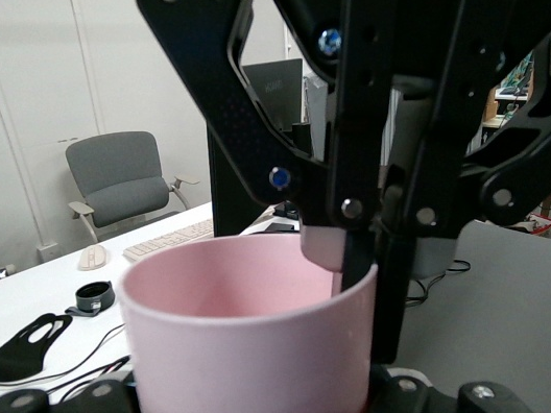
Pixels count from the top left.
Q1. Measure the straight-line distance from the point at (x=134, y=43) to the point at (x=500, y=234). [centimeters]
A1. about 202.1 cm

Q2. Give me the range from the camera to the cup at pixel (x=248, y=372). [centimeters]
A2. about 8.0 cm

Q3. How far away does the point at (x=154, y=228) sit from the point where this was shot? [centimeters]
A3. about 124.8 cm

